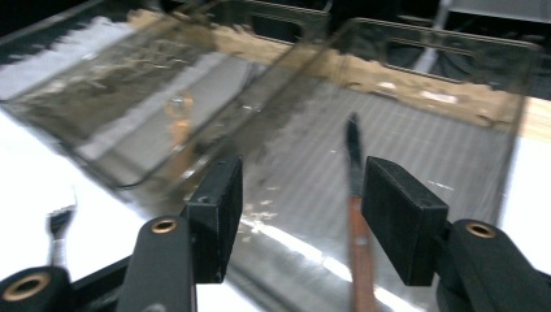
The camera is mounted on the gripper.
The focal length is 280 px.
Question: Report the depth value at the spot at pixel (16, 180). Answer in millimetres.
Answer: Its depth is about 290 mm.

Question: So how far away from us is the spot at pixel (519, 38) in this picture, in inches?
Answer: I'd estimate 56.2 in.

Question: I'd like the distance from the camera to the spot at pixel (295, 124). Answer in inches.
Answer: 10.3 in or so.

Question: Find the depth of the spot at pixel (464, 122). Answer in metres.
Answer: The spot at pixel (464, 122) sits about 0.271 m away.

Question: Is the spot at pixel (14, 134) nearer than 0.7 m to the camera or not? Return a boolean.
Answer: true

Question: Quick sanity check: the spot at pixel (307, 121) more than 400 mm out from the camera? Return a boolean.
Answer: false

